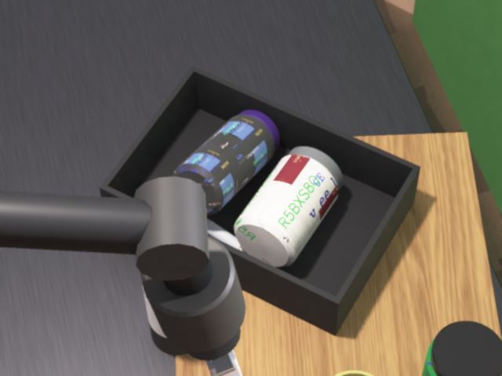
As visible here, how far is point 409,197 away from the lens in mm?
1412

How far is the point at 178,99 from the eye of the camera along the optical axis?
1.468 metres

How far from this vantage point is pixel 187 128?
4.978 ft

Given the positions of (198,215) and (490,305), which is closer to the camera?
(198,215)

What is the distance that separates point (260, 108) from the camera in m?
1.462

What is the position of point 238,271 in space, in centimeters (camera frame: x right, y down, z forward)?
(-1.3, 9.2, 136.3)

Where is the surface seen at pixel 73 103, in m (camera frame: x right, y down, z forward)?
(-0.221, -0.105, 1.544)

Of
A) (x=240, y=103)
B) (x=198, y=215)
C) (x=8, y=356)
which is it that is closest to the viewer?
(x=198, y=215)

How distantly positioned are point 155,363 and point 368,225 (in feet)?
0.967

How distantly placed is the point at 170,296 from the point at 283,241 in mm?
399

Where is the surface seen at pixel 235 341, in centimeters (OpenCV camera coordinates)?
(-1.3, 12.7, 102.7)

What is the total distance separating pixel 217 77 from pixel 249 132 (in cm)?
9.0

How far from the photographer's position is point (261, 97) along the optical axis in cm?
145.1

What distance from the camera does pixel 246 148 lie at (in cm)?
140.5

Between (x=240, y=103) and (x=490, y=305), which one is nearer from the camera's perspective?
(x=490, y=305)

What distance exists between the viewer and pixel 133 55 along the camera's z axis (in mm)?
1586

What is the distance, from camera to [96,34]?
1.606 m

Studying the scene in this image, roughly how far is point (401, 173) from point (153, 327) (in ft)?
1.096

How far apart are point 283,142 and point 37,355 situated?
386mm

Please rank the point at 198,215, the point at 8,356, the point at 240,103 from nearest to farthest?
the point at 198,215 → the point at 8,356 → the point at 240,103

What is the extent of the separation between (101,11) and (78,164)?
0.243 m

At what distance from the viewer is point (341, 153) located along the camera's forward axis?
4.743 feet
